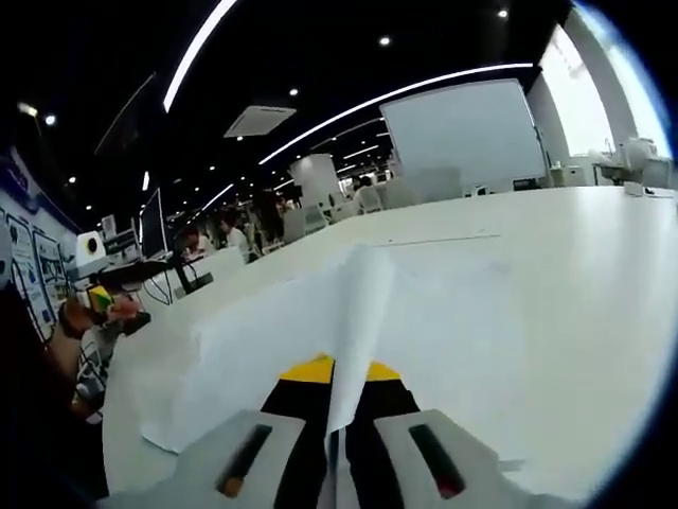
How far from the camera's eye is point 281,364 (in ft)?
0.611

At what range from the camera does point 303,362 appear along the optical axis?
17.6cm

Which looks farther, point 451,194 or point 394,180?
point 394,180

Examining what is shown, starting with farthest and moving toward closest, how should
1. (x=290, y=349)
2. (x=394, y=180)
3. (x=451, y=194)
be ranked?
(x=394, y=180) → (x=451, y=194) → (x=290, y=349)

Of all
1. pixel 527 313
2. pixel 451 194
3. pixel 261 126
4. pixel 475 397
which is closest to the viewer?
pixel 475 397

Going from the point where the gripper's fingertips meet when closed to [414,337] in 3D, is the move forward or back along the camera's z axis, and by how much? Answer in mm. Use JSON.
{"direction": "forward", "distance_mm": 45}

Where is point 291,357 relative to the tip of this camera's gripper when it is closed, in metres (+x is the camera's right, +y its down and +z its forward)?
(-0.056, 0.038, 0.062)

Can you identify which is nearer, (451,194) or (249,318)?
(249,318)

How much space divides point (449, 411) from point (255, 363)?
0.180 metres

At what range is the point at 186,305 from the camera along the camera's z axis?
47.3 cm

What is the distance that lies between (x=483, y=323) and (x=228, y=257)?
7.380 feet

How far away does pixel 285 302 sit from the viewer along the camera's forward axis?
0.330 m

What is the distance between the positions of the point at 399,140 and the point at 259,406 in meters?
1.355

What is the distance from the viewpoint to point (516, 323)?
0.439ft

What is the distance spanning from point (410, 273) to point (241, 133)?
3853 mm

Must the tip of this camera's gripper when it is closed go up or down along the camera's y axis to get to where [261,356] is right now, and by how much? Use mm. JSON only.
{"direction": "down", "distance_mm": 48}

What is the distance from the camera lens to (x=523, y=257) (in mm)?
223

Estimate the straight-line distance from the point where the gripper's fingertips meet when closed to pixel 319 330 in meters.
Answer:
0.110

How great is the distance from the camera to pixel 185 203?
4.788 metres

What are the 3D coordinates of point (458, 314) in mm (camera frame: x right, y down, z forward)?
(109, 52, 180)

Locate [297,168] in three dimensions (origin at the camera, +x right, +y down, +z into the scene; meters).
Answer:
(-1.016, -2.118, 4.904)

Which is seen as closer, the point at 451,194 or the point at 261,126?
the point at 451,194

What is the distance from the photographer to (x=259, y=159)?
5045 millimetres

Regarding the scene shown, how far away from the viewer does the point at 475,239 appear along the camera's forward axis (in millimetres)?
348

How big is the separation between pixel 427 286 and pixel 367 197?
11.891 ft

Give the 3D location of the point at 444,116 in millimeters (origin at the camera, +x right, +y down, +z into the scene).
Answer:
(591, -802, 972)

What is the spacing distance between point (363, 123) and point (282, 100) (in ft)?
7.518
